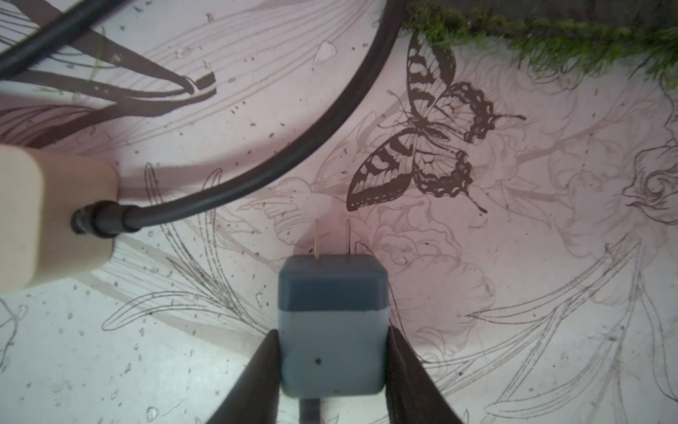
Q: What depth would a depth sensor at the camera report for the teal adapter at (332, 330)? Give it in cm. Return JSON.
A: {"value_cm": 8.5}
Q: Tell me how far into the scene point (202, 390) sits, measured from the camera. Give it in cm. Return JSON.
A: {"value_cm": 11.0}
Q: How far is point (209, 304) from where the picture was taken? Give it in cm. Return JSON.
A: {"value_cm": 10.9}
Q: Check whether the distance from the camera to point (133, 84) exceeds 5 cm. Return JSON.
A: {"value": true}
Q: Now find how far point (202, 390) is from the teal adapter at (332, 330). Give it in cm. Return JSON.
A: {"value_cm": 7.5}
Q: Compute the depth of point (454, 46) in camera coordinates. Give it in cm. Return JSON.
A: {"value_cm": 11.2}
